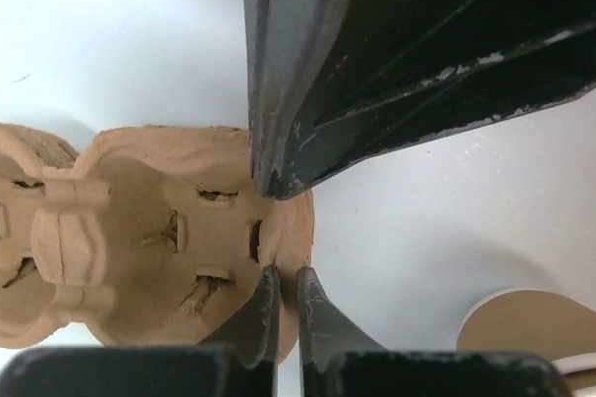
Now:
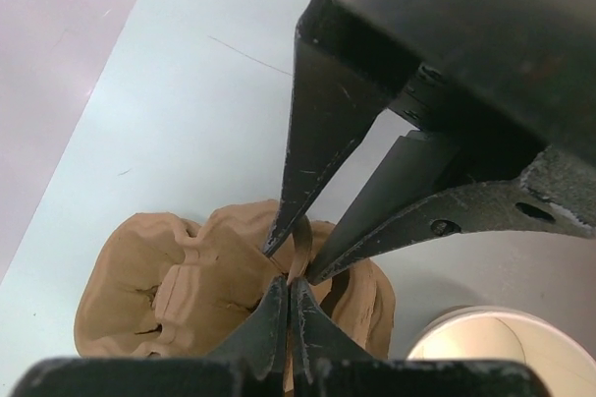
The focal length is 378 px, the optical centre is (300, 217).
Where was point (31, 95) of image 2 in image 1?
out of view
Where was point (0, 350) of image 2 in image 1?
out of view
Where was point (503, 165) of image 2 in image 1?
moved
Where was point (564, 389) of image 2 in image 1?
on the gripper
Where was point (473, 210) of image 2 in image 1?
moved
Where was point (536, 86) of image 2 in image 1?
moved
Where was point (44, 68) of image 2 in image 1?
out of view
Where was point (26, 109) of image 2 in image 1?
out of view
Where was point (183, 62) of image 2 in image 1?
out of view
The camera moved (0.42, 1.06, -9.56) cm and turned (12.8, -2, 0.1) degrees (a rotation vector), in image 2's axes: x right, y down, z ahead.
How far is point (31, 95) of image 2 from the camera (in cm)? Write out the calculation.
Same point in image 1: out of view, so can't triangulate
Depth by eye ~ 32.0 cm
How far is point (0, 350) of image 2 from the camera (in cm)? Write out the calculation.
Same point in image 1: out of view, so can't triangulate
Depth by eye ~ 37.7 cm
